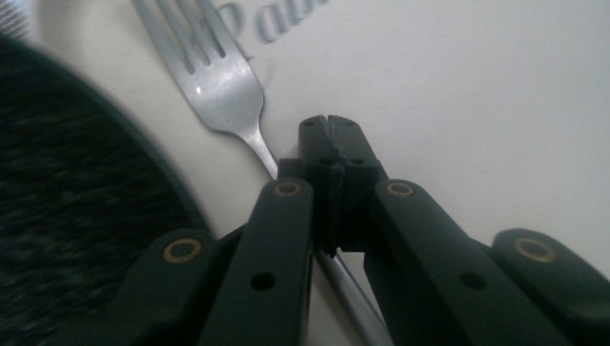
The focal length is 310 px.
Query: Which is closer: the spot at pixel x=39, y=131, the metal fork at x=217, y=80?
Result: the spot at pixel x=39, y=131
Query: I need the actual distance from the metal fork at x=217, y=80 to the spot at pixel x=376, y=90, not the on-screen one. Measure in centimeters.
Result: 5.7 centimetres
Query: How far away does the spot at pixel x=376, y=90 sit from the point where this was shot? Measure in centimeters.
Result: 11.6 centimetres
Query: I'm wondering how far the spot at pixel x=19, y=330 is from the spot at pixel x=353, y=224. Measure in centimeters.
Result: 9.4 centimetres
